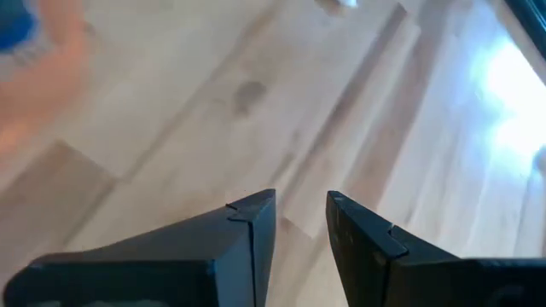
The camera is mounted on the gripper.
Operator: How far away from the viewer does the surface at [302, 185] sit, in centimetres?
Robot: Around 21.8 cm.
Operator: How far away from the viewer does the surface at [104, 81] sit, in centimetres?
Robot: Around 16.5 cm.
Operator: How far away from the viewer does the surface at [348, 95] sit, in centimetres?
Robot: Around 25.5 cm.
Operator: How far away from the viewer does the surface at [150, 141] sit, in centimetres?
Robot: Around 17.2 cm.
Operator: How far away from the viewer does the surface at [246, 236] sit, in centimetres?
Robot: Around 6.8 cm.
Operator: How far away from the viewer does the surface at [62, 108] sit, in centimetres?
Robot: Around 15.4 cm.
